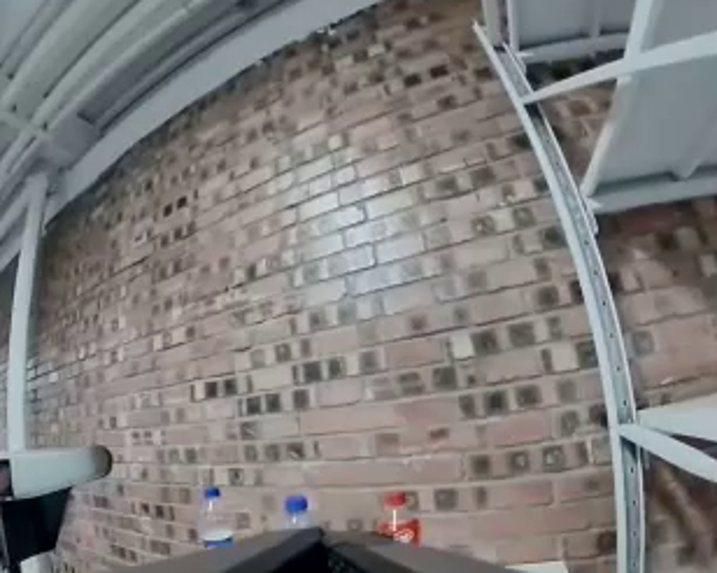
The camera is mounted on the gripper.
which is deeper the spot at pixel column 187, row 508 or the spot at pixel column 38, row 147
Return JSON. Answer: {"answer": "spot at pixel column 38, row 147"}
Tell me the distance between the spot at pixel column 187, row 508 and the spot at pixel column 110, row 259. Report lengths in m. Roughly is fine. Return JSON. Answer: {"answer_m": 1.1}
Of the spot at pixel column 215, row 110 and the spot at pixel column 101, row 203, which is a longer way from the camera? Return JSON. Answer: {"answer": "spot at pixel column 101, row 203"}
